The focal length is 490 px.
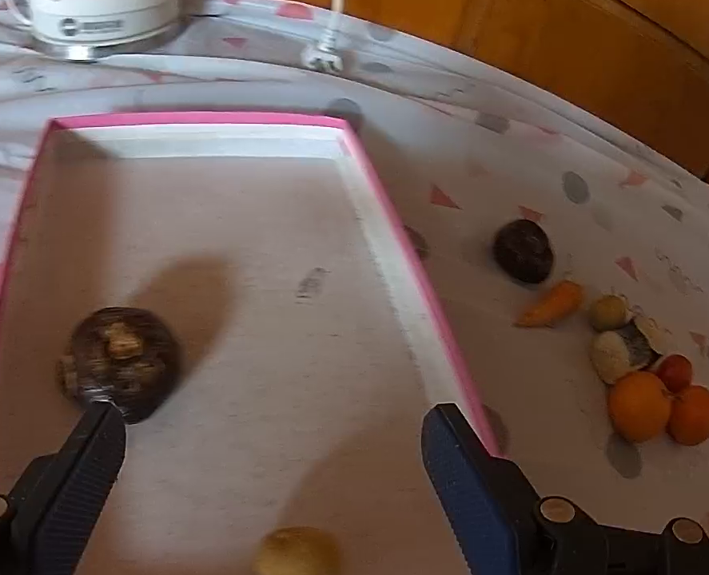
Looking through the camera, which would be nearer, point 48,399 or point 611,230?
point 48,399

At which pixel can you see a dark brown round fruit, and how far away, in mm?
(119, 363), 163 mm

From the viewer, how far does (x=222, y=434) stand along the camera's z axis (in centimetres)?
18.4

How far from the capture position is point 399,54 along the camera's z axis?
459mm

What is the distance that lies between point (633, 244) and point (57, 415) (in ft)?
1.48

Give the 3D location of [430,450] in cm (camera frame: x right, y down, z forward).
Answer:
(1.9, 3.9, 11.3)

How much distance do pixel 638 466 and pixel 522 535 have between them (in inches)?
9.04

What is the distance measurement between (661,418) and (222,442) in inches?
9.33

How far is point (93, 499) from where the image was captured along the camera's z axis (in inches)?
3.21

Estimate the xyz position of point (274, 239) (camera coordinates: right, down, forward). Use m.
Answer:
(-0.042, -0.026, 0.259)

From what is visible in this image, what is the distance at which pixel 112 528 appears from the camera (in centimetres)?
14.6

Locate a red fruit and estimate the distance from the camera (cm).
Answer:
(676, 371), 28.0 cm

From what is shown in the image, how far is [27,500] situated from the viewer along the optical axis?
64mm

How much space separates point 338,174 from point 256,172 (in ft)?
0.17

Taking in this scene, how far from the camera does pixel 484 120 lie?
38.6 centimetres

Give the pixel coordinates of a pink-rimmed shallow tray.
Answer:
[404, 247]

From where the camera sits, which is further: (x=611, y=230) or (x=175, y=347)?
(x=611, y=230)

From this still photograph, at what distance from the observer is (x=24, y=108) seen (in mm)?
273

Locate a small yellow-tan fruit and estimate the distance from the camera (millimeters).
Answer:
(299, 561), 144 millimeters

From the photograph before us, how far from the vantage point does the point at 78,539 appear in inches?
2.83

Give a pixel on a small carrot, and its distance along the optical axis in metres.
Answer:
(552, 305), 0.286 metres

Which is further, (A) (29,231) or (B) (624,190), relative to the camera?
(B) (624,190)
